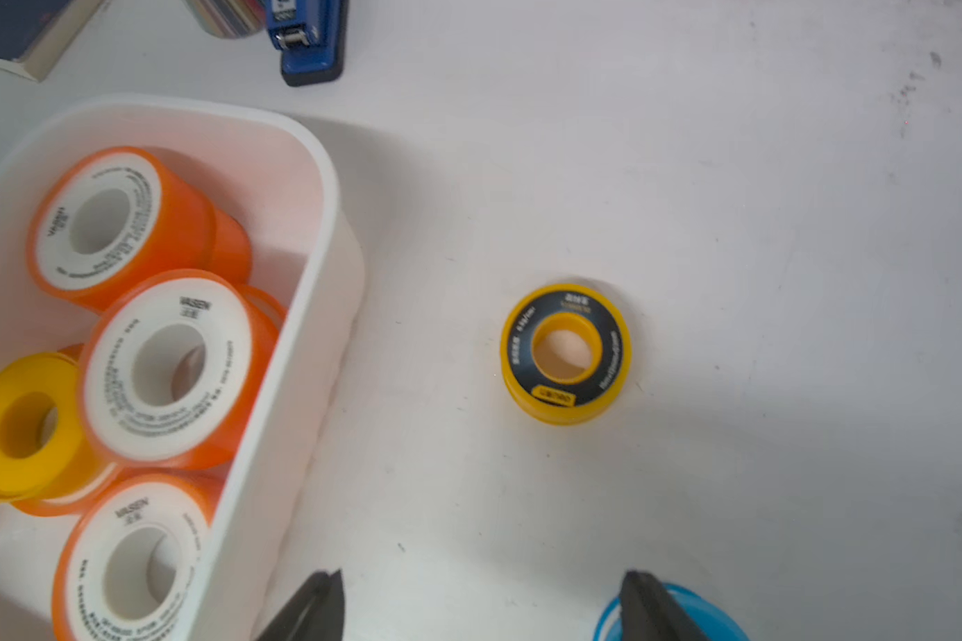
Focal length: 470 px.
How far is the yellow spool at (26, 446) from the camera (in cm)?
19.8
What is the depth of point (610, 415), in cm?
20.3
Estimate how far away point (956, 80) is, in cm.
23.1
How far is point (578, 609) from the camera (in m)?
0.18
